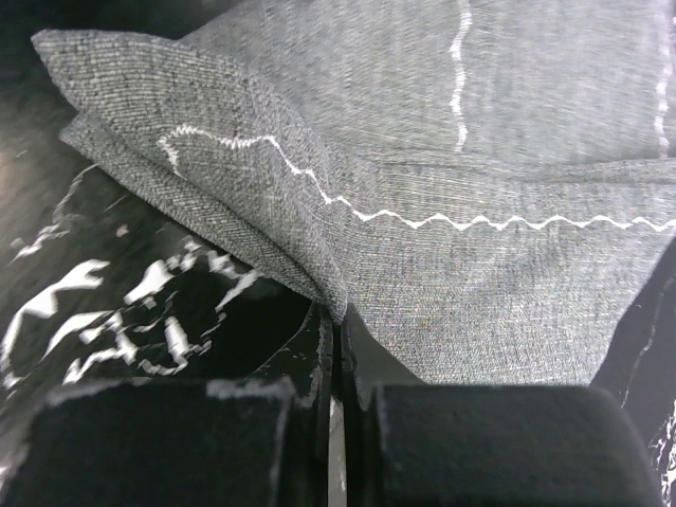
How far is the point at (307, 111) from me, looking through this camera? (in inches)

That's 5.8 in.

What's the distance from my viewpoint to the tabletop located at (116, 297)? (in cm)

About 12.5 cm from the camera.

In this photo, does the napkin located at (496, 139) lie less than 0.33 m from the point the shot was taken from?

Yep.

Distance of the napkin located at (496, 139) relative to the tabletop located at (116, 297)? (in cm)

roughly 16.4 cm

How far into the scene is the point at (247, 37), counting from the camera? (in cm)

I'd estimate 14.0 cm.

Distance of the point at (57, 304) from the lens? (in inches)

4.6 in.

